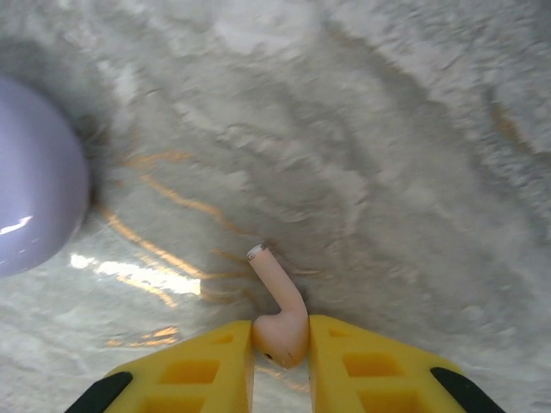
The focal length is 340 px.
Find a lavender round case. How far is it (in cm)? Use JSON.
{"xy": [34, 198], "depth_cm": 7.2}
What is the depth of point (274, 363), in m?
0.091
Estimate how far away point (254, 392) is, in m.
0.101
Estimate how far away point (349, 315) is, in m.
0.093
